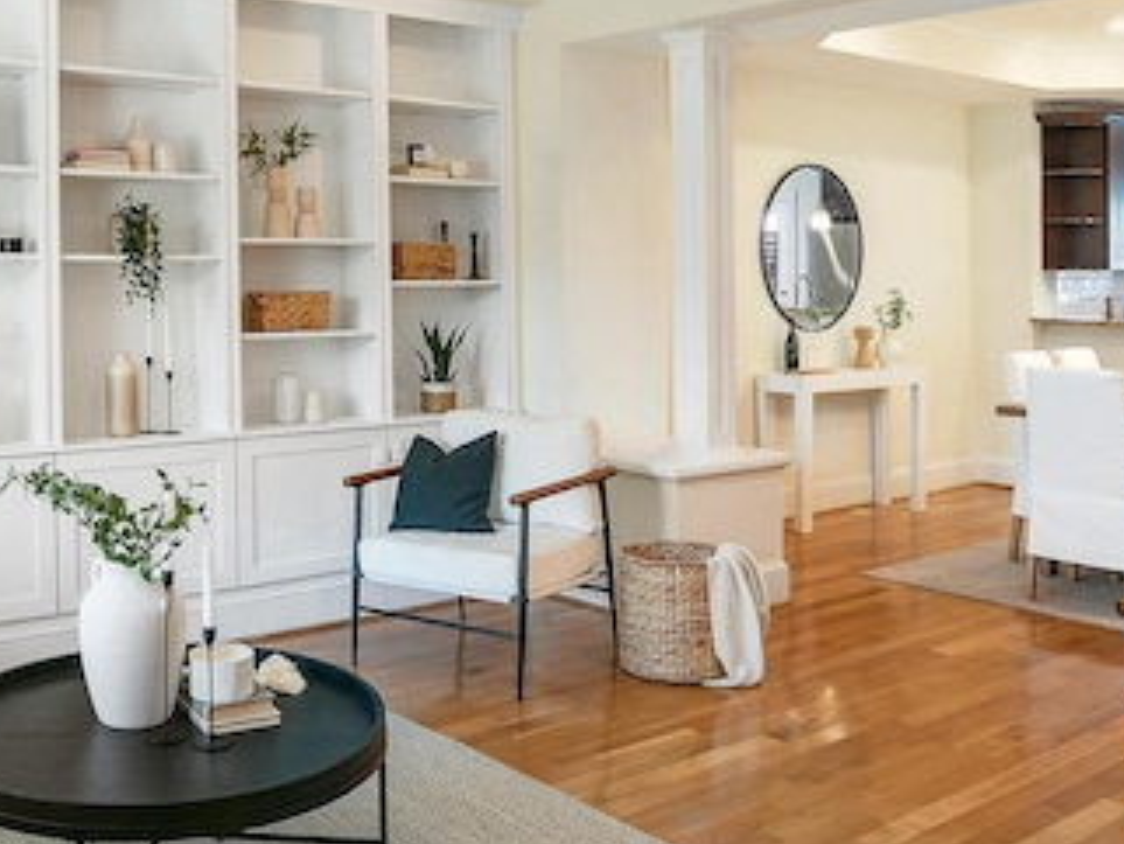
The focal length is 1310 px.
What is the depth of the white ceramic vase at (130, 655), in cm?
270.5
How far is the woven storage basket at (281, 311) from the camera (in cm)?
523.8
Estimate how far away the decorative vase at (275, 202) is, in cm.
529.7
